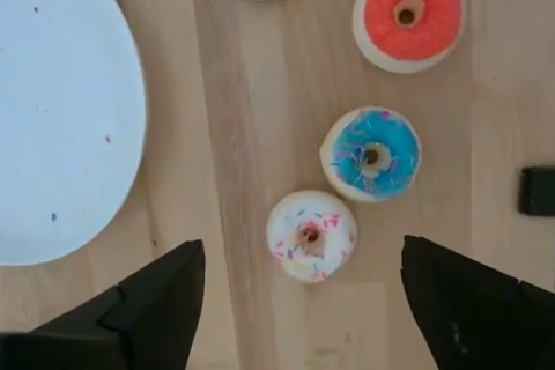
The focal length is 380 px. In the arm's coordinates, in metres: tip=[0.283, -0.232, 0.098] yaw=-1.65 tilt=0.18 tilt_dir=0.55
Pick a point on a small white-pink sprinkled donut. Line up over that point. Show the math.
Small white-pink sprinkled donut: pixel (312, 228)
Where the gripper would land: (304, 178)
Offset right in the image ≈ 0.006 m
Offset up in the image ≈ -0.025 m
Image right, in the arm's axes = (cos(yaw), sin(yaw)) = (cos(-1.65), sin(-1.65)) = (-0.079, -0.997)
Image up, in the arm's axes = (-sin(yaw), cos(yaw)) = (0.997, -0.079)
Move = offset right * image right + offset up * image up = 0.006 * (-0.079, -0.997) + (-0.025) * (0.997, -0.079) = (-0.025, -0.004) m
Target = tip + move = (0.283, -0.232) + (-0.025, -0.004) = (0.258, -0.236) m
Length of the move = sqrt((-0.025)^2 + (-0.004)^2) = 0.025 m
Lined up before moving (within 0.02 m)? 0.025 >= 0.02, so no
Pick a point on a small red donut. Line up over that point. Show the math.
Small red donut: pixel (409, 6)
Where the gripper would land: (304, 178)
Offset right in the image ≈ 0.047 m
Offset up in the image ≈ 0.085 m
Image right, in the arm's axes = (cos(yaw), sin(yaw)) = (cos(-1.65), sin(-1.65)) = (-0.079, -0.997)
Image up, in the arm's axes = (-sin(yaw), cos(yaw)) = (0.997, -0.079)
Move = offset right * image right + offset up * image up = 0.047 * (-0.079, -0.997) + 0.085 * (0.997, -0.079) = (0.081, -0.054) m
Target = tip + move = (0.283, -0.232) + (0.081, -0.054) = (0.364, -0.286) m
Length of the move = sqrt(0.081^2 + (-0.054)^2) = 0.097 m
Lined up before moving (within 0.02 m)? 0.097 >= 0.02, so no
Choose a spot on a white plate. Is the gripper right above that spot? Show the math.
White plate: pixel (20, 112)
Where the gripper would land: (304, 178)
Offset right in the image ≈ -0.171 m
Offset up in the image ≈ 0.038 m
Image right, in the arm's axes = (cos(yaw), sin(yaw)) = (cos(-1.65), sin(-1.65)) = (-0.079, -0.997)
Image up, in the arm's axes = (-sin(yaw), cos(yaw)) = (0.997, -0.079)
Move = offset right * image right + offset up * image up = -0.171 * (-0.079, -0.997) + 0.038 * (0.997, -0.079) = (0.051, 0.167) m
Target = tip + move = (0.283, -0.232) + (0.051, 0.167) = (0.334, -0.065) m
Length of the move = sqrt(0.051^2 + 0.167^2) = 0.175 m
Lined up (within 0.02 m)? 0.175 >= 0.02, so no
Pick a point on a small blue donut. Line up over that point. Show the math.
Small blue donut: pixel (371, 148)
Where the gripper would land: (304, 178)
Offset right in the image ≈ 0.035 m
Offset up in the image ≈ 0.019 m
Image right, in the arm's axes = (cos(yaw), sin(yaw)) = (cos(-1.65), sin(-1.65)) = (-0.079, -0.997)
Image up, in the arm's axes = (-sin(yaw), cos(yaw)) = (0.997, -0.079)
Move = offset right * image right + offset up * image up = 0.035 * (-0.079, -0.997) + 0.019 * (0.997, -0.079) = (0.016, -0.036) m
Target = tip + move = (0.283, -0.232) + (0.016, -0.036) = (0.299, -0.268) m
Length of the move = sqrt(0.016^2 + (-0.036)^2) = 0.039 m
Lined up before moving (within 0.02 m)? 0.039 >= 0.02, so no
